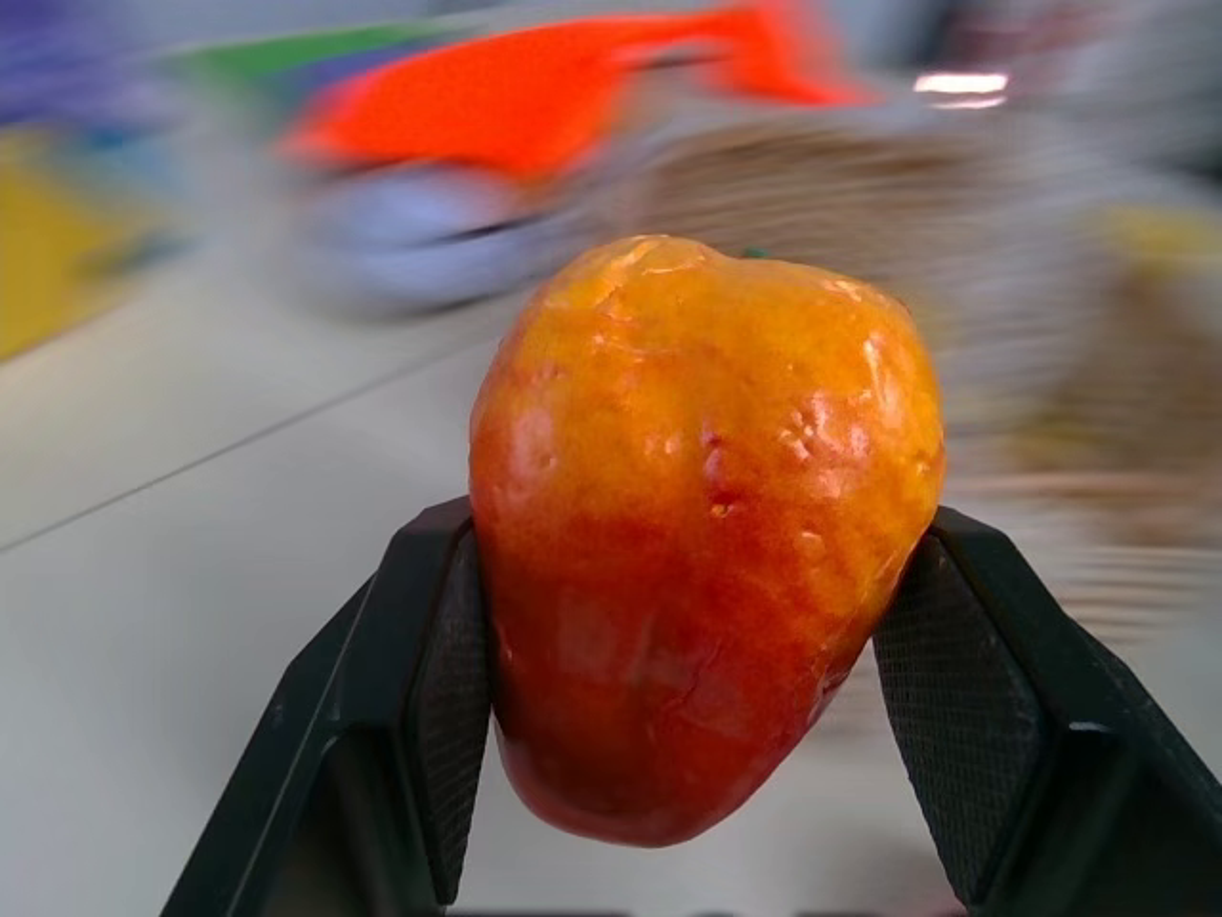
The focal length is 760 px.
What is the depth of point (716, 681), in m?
0.072
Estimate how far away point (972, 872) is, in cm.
6.9
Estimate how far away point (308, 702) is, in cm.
6.3
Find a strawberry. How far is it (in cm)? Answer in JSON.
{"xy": [707, 554], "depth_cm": 7.0}
